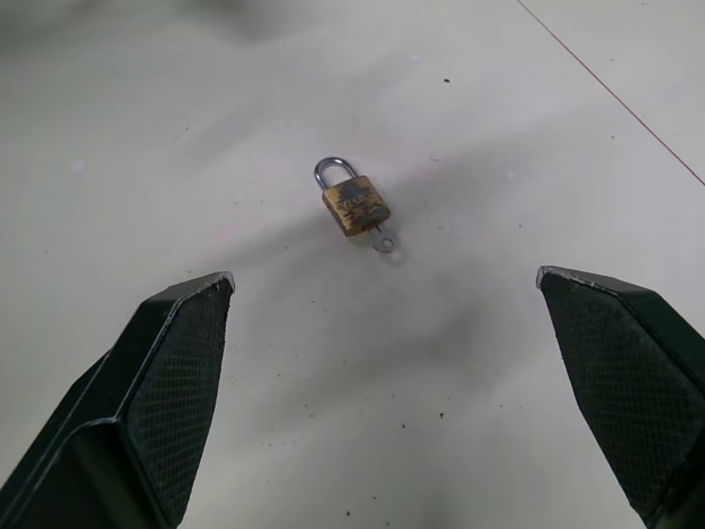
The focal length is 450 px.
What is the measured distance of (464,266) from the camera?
0.205 m

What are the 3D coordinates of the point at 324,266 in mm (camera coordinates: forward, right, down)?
(198, -12, 1)

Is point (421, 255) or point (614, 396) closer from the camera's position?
point (614, 396)

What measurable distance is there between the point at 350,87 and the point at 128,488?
232mm

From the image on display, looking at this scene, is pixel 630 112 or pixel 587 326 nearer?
pixel 587 326

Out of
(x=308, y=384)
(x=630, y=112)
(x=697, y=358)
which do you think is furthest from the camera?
(x=630, y=112)

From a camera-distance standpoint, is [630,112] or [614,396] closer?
[614,396]

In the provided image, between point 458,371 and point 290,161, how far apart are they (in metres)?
0.127

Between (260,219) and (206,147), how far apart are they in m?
0.051

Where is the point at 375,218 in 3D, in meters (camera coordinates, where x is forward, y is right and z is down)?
(0.204, 0.010, -0.021)

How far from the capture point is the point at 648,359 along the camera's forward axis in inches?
2.63

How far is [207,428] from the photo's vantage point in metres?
0.084

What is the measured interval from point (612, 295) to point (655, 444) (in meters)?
0.024

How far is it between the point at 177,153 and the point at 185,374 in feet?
0.565

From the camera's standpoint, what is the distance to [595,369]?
0.265 ft

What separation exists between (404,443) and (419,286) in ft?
0.217

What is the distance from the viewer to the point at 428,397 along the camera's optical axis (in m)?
0.174

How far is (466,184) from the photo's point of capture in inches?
8.97

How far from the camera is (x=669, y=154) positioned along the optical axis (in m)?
0.259

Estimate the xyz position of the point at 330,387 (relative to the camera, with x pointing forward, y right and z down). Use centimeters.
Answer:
(17.2, -0.8, 4.7)

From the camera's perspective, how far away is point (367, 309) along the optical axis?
0.191m

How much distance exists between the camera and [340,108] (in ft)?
0.797

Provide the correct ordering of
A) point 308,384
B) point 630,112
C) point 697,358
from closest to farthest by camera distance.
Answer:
1. point 697,358
2. point 308,384
3. point 630,112
